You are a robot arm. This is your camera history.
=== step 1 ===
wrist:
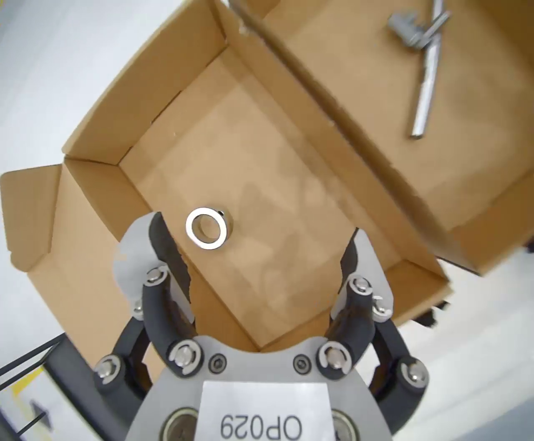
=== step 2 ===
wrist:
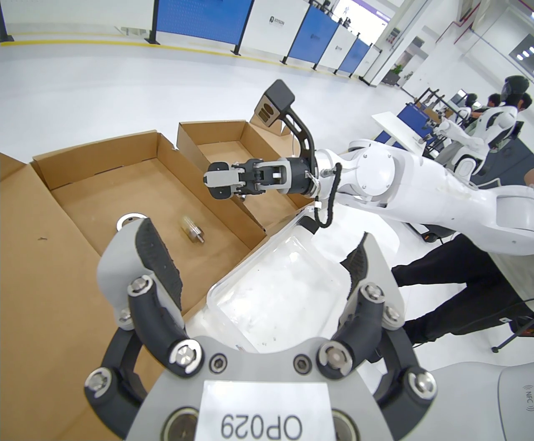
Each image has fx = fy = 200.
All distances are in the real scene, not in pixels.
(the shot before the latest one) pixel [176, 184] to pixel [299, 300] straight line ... 20.1 cm.
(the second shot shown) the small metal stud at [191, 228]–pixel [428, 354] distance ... 201.3 cm.
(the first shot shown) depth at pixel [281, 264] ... 22.6 cm.
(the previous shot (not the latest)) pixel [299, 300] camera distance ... 22.7 cm.
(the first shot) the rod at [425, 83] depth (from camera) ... 17.1 cm.
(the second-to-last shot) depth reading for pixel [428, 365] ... 20.8 cm.
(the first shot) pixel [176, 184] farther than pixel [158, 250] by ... 14.8 cm.
